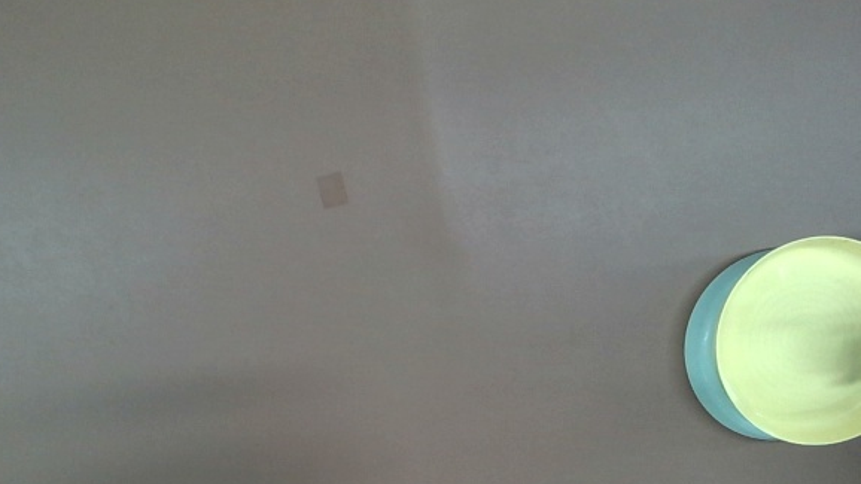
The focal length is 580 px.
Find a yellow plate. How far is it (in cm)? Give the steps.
Pixel: (790, 323)
Endpoints: (788, 244), (788, 441)
Size in the image = 441 - 244 = 197 px
Actual size ≈ 17.9 cm
Distance from the camera = focal length · actual size / size in the image = 580 · 17.9 / 197 = 52.7 cm
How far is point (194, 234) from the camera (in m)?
0.54
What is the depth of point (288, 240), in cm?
53.7
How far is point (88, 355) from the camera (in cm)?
54.9
